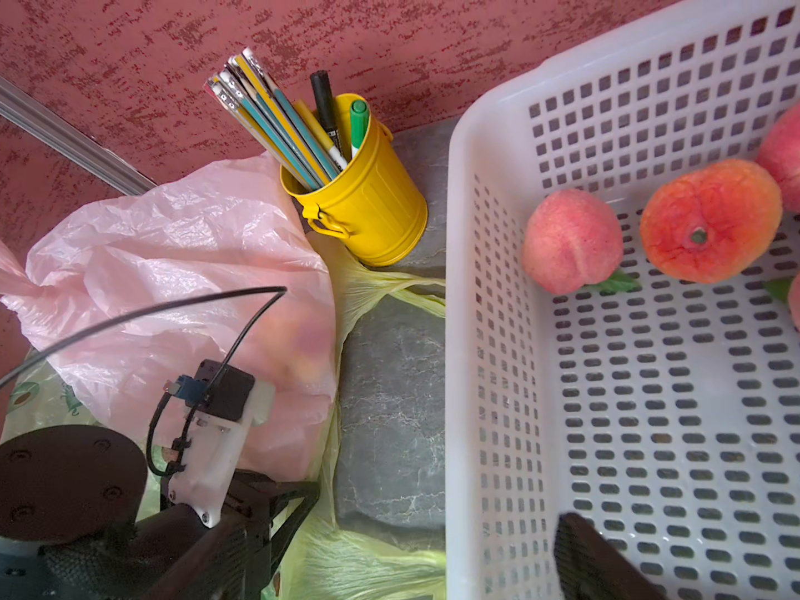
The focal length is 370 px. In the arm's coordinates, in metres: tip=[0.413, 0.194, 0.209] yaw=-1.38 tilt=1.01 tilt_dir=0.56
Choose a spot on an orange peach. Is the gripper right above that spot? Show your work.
Orange peach: pixel (713, 216)
Going straight down, the gripper lands at: (510, 530)
Offset right in the image ≈ 0.124 m
Offset up in the image ≈ 0.144 m
Image right, in the arm's axes = (cos(yaw), sin(yaw)) = (cos(-1.38), sin(-1.38)) = (0.190, -0.982)
Image up, in the arm's axes = (-sin(yaw), cos(yaw)) = (0.982, 0.190)
Move = offset right * image right + offset up * image up = 0.124 * (0.190, -0.982) + 0.144 * (0.982, 0.190) = (0.165, -0.094) m
New position = tip + move = (0.413, 0.194) + (0.165, -0.094) = (0.578, 0.100) m
Distance to move = sqrt(0.165^2 + (-0.094)^2) = 0.190 m
Lined up (within 0.02 m)? 0.190 >= 0.02, so no
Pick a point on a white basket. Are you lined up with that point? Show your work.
White basket: pixel (653, 408)
Going straight down, the gripper lands at: (510, 530)
Offset right in the image ≈ 0.081 m
Offset up in the image ≈ 0.066 m
Image right, in the arm's axes = (cos(yaw), sin(yaw)) = (cos(-1.38), sin(-1.38)) = (0.190, -0.982)
Image up, in the arm's axes = (-sin(yaw), cos(yaw)) = (0.982, 0.190)
Move = offset right * image right + offset up * image up = 0.081 * (0.190, -0.982) + 0.066 * (0.982, 0.190) = (0.080, -0.067) m
New position = tip + move = (0.413, 0.194) + (0.080, -0.067) = (0.493, 0.127) m
Distance to move = sqrt(0.080^2 + (-0.067)^2) = 0.104 m
Lined up (within 0.02 m)? 0.104 >= 0.02, so no
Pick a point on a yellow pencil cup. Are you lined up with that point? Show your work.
Yellow pencil cup: pixel (368, 209)
Going straight down, the gripper lands at: (510, 530)
Offset right in the image ≈ -0.091 m
Offset up in the image ≈ 0.226 m
Image right, in the arm's axes = (cos(yaw), sin(yaw)) = (cos(-1.38), sin(-1.38)) = (0.190, -0.982)
Image up, in the arm's axes = (-sin(yaw), cos(yaw)) = (0.982, 0.190)
Move = offset right * image right + offset up * image up = -0.091 * (0.190, -0.982) + 0.226 * (0.982, 0.190) = (0.205, 0.132) m
New position = tip + move = (0.413, 0.194) + (0.205, 0.132) = (0.618, 0.326) m
Distance to move = sqrt(0.205^2 + 0.132^2) = 0.244 m
Lined up (within 0.02 m)? 0.244 >= 0.02, so no
